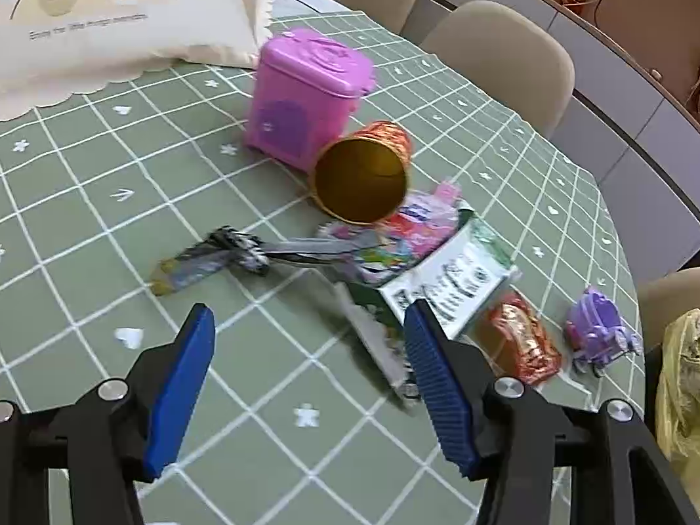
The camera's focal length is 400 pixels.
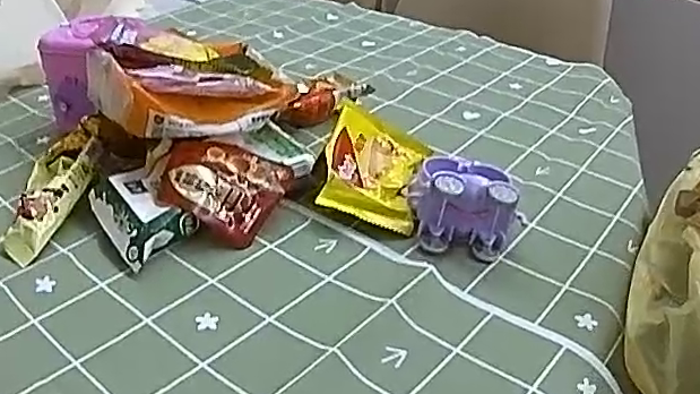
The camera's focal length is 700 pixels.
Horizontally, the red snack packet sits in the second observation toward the left.
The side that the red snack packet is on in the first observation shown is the right.
